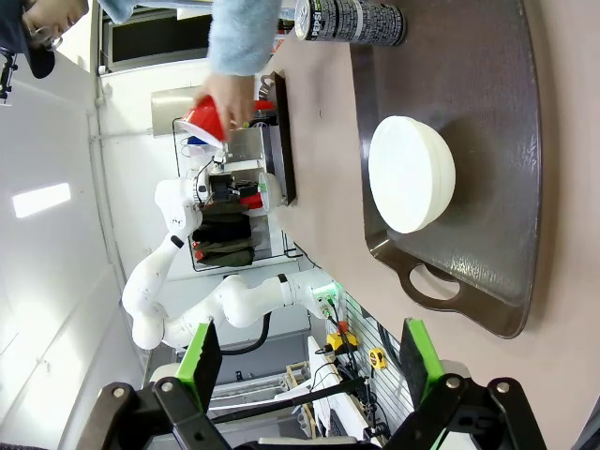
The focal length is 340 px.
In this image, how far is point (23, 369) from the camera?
1.568 metres

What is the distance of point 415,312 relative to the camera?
0.428m

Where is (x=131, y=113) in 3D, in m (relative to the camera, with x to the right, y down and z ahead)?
(-1.999, -1.402, 3.517)

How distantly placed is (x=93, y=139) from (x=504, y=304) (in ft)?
13.221

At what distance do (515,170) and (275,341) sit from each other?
501.9 centimetres

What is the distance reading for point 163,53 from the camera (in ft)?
11.427

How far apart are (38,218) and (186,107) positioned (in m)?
2.223

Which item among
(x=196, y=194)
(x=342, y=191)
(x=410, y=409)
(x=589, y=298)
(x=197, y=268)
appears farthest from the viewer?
(x=197, y=268)

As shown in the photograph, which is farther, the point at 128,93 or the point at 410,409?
the point at 128,93

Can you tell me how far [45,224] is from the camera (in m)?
2.202

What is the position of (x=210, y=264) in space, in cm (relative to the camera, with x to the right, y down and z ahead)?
(-115.2, 41.3, 422.8)

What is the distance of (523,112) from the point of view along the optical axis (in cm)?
21.1

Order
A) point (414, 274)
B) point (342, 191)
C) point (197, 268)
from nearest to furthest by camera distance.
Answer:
point (414, 274)
point (342, 191)
point (197, 268)

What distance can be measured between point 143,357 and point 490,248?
4800 mm

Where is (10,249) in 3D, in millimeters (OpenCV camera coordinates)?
(-1955, 117, 1690)

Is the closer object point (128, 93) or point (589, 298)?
point (589, 298)

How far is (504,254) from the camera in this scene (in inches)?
10.24

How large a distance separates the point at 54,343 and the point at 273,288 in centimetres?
217.6

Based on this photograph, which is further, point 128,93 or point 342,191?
point 128,93

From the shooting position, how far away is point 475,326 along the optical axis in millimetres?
312

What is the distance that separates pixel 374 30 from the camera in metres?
0.311

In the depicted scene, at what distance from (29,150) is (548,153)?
294.6cm

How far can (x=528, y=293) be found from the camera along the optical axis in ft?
0.734
